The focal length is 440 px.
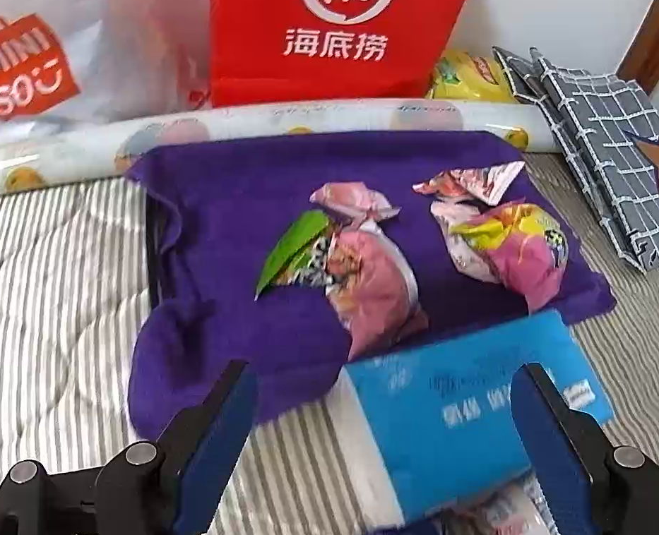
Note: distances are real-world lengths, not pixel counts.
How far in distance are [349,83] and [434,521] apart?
378mm

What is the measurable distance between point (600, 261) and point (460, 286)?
18.2 centimetres

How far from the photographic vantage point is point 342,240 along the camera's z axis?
0.836 feet

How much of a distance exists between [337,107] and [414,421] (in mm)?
276

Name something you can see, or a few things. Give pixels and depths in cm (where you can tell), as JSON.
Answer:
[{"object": "blue tissue pack", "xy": [461, 411], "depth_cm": 20.7}, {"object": "paper roll", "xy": [305, 121], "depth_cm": 35.9}, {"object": "folded checked cloth", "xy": [615, 157]}]

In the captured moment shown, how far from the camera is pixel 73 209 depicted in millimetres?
320

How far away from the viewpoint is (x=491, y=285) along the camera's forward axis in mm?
329

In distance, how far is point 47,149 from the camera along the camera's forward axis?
298 mm

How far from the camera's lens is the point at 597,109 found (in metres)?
0.48

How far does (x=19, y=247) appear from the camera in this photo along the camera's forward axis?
0.29 metres

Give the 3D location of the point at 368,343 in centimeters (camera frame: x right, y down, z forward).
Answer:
(2.2, 4.3, 24.6)

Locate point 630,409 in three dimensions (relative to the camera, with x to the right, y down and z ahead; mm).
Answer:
(244, 122, 283)

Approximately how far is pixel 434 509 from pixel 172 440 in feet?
0.49

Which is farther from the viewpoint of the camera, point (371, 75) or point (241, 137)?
point (371, 75)

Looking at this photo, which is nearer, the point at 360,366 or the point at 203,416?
the point at 203,416

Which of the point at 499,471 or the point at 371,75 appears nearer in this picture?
the point at 499,471

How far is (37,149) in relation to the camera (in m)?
0.29

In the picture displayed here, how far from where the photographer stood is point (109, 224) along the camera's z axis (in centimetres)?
31.8
